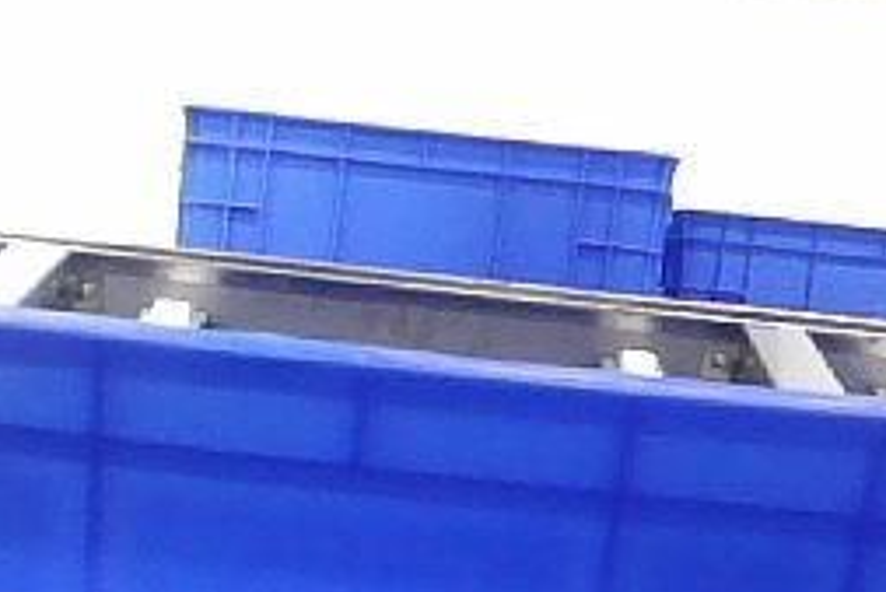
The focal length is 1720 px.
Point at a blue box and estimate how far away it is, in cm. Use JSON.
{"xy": [271, 183], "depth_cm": 150.5}
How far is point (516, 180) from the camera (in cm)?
149.9
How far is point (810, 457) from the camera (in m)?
0.447
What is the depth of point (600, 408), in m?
0.445
